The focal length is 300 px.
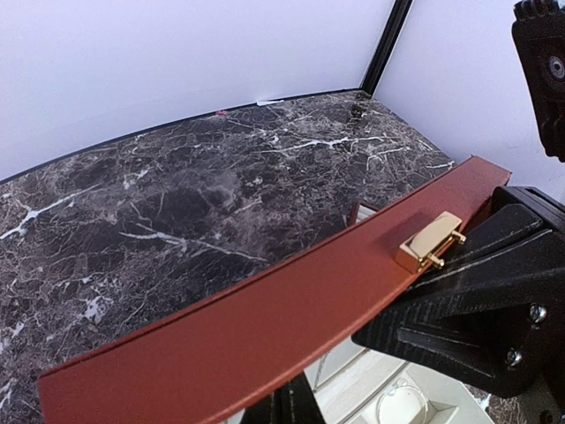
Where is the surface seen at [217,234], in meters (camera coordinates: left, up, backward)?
(0.066, -0.024, -0.343)

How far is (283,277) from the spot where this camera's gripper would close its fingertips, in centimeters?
3.4

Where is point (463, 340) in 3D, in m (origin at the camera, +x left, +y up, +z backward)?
(-0.073, -0.049, -0.094)

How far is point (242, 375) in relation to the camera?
64 millimetres

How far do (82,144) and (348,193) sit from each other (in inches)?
16.41

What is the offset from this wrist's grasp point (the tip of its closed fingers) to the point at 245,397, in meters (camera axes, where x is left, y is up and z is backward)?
(0.009, 0.013, 0.033)

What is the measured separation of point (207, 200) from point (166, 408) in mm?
326

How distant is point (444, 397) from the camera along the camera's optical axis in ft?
0.758

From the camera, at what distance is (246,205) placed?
0.381 meters

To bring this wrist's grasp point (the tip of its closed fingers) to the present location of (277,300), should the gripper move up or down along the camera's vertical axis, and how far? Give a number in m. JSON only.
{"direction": "up", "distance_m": 0.029}

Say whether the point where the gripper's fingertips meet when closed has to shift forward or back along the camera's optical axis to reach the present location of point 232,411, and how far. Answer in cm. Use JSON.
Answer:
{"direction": "back", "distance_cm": 3.5}

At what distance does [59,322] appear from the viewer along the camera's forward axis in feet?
0.758

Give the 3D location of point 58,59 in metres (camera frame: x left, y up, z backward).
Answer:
(0.280, 0.199, -0.287)

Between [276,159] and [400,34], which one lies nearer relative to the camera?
[276,159]

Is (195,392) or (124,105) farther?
(124,105)

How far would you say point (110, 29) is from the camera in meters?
0.308

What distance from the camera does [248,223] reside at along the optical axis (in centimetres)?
36.3

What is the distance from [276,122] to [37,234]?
1.362ft

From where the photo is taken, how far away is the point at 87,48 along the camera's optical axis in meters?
0.305

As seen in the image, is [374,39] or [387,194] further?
[374,39]

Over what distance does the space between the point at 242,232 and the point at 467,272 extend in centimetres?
28.8

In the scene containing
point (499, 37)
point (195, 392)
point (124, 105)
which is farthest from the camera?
point (499, 37)

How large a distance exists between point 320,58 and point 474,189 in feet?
1.861

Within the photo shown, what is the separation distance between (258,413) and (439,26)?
31.34 inches

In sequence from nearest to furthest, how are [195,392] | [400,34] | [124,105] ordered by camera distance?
[195,392] → [124,105] → [400,34]

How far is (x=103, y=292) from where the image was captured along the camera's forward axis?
26.5 cm

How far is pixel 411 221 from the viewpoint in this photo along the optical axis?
0.357ft
